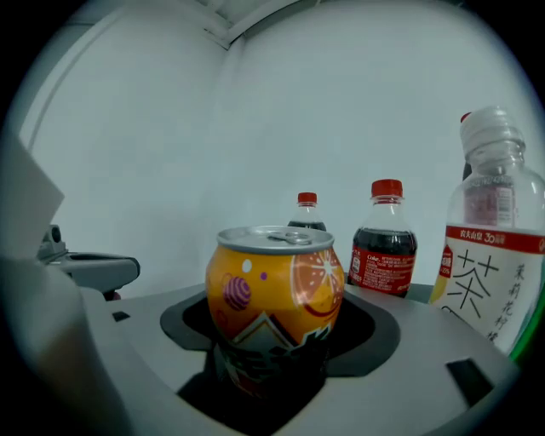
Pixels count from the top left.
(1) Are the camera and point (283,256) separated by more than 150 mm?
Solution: nope
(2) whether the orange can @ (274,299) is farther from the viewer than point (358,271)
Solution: nope
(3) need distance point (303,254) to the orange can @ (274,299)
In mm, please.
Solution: 27 mm
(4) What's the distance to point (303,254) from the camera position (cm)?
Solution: 6.5 cm
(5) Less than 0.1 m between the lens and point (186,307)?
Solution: yep
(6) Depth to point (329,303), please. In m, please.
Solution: 0.065 m
